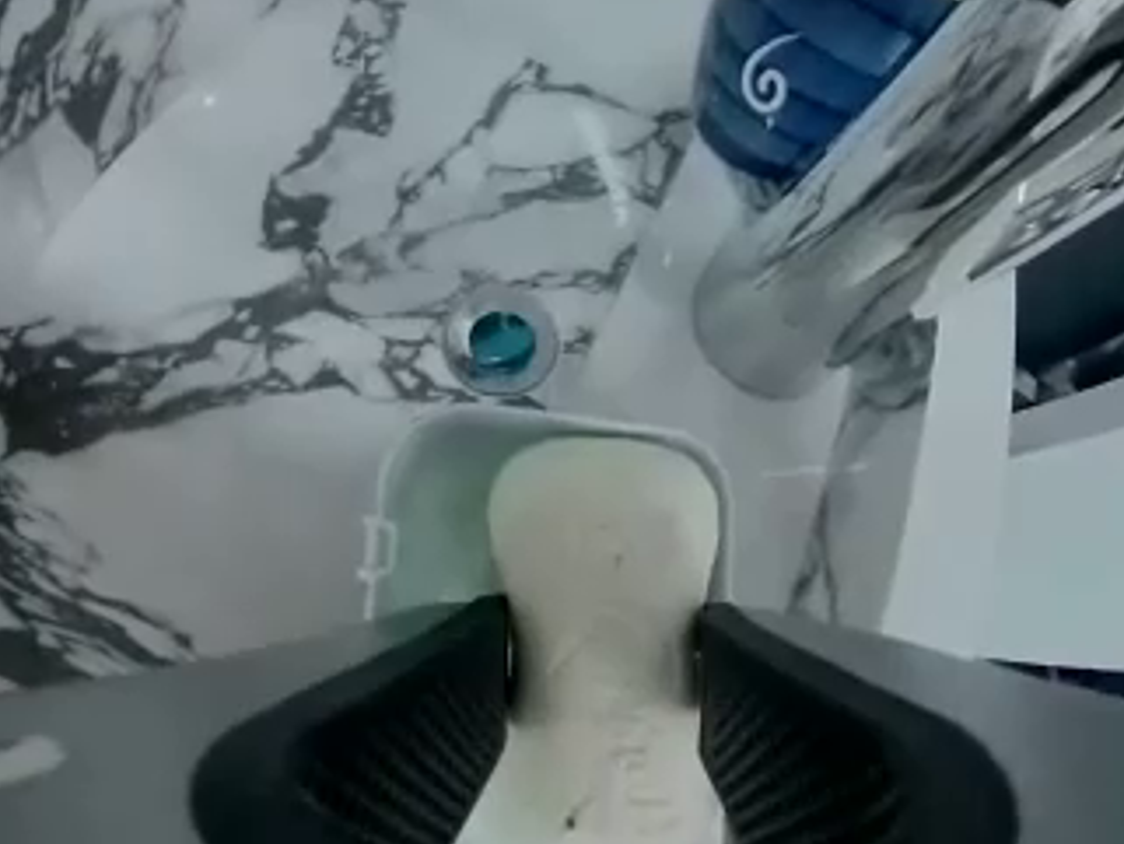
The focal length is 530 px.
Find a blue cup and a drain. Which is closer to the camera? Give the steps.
Blue cup: pixel (817, 22), depth ≈ 12.1 cm
Drain: pixel (498, 341), depth ≈ 27.6 cm
Compare the depths: 12.1 < 27.6
Closer: blue cup
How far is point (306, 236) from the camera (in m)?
0.267
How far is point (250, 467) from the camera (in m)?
0.224
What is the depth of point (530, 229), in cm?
30.2
